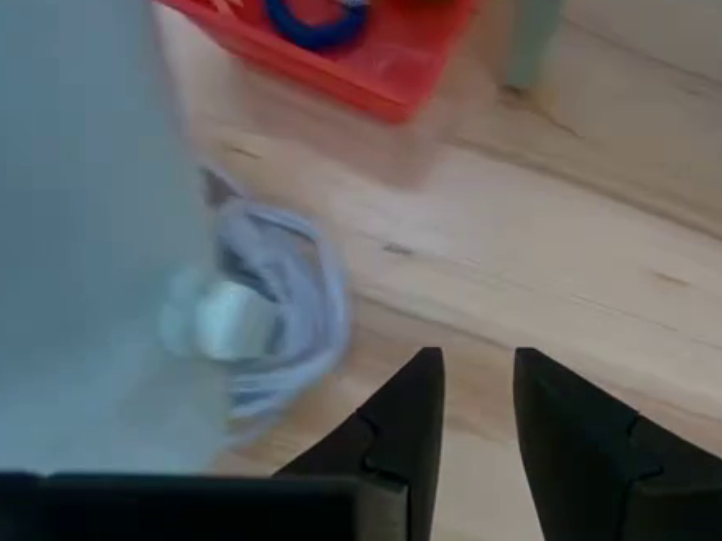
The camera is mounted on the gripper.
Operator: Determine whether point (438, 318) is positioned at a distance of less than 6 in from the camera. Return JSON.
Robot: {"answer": false}
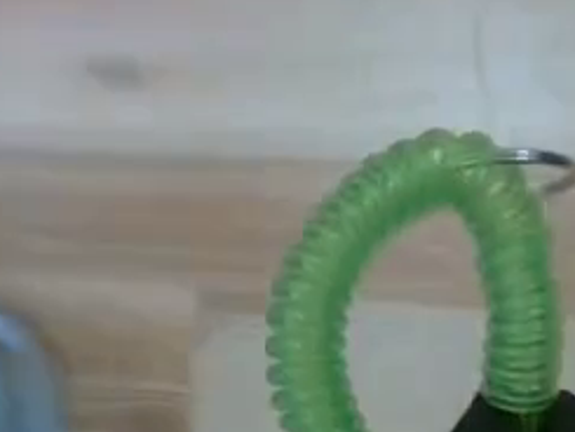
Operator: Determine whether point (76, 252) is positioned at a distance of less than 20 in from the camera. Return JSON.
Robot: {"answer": true}
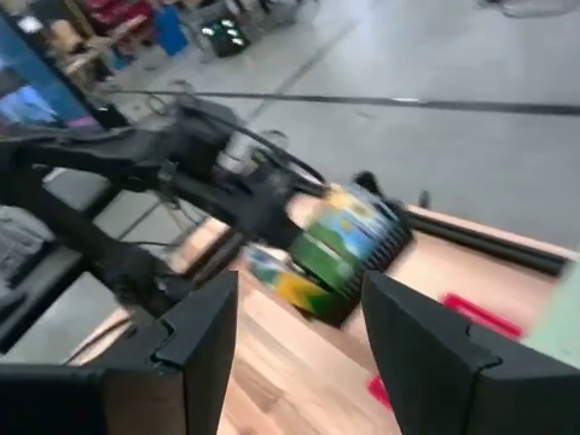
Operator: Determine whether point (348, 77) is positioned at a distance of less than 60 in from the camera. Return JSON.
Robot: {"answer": false}
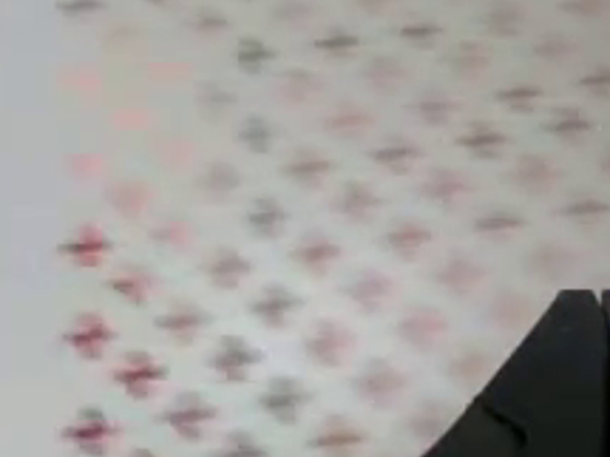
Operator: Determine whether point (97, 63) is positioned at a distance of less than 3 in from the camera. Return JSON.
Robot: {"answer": false}
